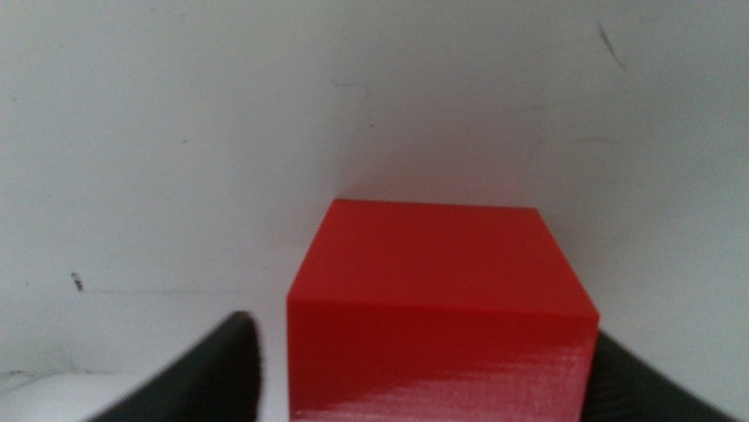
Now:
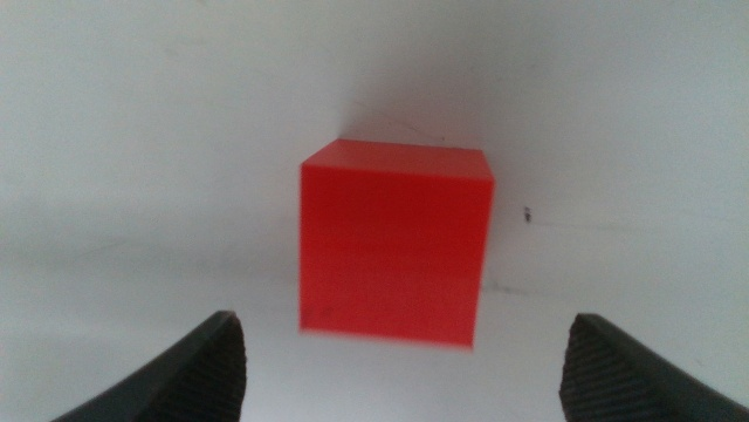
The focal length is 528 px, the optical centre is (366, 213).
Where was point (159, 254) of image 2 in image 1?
out of view
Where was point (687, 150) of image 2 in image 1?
[226, 204]
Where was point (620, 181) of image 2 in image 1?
[161, 245]
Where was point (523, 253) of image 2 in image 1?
[79, 335]
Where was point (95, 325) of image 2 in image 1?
out of view
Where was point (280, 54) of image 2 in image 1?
out of view
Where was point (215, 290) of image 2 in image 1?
out of view
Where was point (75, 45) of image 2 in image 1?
out of view
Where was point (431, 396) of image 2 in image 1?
out of view
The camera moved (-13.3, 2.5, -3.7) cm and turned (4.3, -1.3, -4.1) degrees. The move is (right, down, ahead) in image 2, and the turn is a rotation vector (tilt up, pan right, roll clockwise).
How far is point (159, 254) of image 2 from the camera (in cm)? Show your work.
Match in image 1: out of view, so can't triangulate
Depth by eye: about 19.8 cm
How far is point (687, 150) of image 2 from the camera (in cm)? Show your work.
Match in image 1: (226, 204)
Lens distortion: small
Corrected for the turn = (226, 204) rotated by (-4.3, 1.3, 4.1) degrees = (238, 234)
Shift in x = 238 - 687 = -449 px
Pixels from centre = 238 - 366 = -128 px
Depth = (focal length * move right - pixels from centre * move ahead) / shift = (528 * (-13.3) - (-128) * (-3.7)) / (-449) = (-7022.4 - 473.6) / (-449) = -7496 / (-449) = 16.7 cm
